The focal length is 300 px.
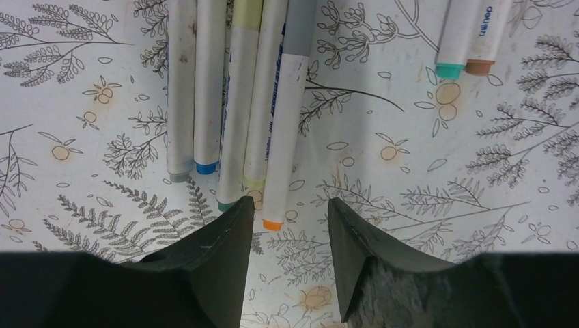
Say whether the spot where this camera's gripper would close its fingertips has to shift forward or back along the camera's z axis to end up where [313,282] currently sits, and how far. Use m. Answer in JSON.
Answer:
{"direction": "forward", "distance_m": 0.041}

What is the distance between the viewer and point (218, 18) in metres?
0.128

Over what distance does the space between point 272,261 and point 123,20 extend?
0.495 feet

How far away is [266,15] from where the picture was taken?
0.131m

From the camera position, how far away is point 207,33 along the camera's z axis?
129 millimetres

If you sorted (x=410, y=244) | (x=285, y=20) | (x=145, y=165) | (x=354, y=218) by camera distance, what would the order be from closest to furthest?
(x=354, y=218) < (x=285, y=20) < (x=145, y=165) < (x=410, y=244)

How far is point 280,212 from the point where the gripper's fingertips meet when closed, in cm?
1.3

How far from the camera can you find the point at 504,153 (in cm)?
16.4

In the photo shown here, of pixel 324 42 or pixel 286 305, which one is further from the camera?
pixel 286 305

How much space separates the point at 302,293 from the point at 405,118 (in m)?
0.127

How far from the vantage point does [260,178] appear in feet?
0.518

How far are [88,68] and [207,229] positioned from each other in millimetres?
108

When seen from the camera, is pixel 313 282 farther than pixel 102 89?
Yes

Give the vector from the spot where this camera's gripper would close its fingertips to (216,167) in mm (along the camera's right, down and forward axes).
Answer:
(-40, -19, 10)

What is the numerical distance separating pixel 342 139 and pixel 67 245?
174 mm

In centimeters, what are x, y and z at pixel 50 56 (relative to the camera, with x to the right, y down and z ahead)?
(-11.6, -5.3, 14.0)

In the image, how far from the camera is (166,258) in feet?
0.238

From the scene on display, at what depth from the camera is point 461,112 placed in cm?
15.6

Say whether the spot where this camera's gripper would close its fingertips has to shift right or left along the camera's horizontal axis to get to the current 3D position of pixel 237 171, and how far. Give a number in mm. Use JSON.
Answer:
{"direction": "left", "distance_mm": 28}

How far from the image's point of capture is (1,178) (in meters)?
0.160

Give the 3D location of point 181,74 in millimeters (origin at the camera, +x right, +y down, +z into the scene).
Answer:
(-51, -43, 134)

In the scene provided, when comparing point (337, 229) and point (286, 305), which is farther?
point (286, 305)

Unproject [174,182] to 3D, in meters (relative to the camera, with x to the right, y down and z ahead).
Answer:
(-0.061, 0.008, 0.154)

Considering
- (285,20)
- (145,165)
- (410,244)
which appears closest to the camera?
(285,20)

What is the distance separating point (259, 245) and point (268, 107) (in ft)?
0.278

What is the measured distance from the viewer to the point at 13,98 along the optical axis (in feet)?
0.479
